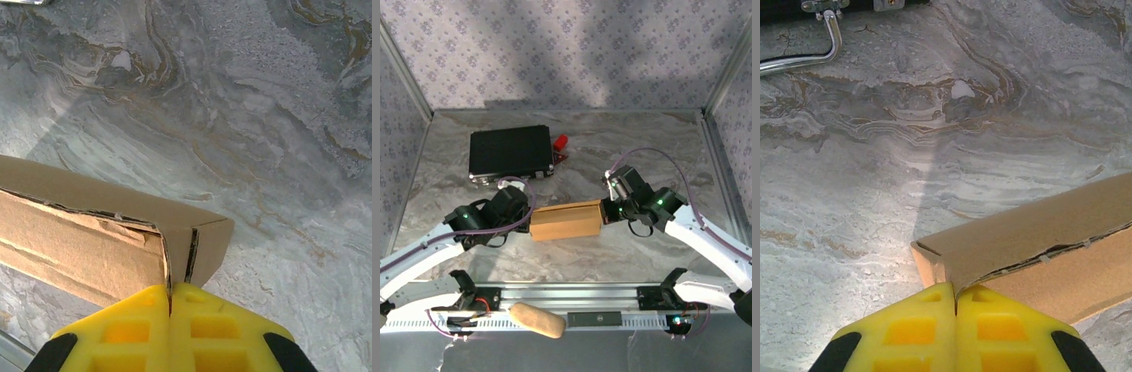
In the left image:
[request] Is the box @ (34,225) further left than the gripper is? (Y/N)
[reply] Y
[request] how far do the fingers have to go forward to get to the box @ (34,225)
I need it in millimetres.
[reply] around 25 millimetres
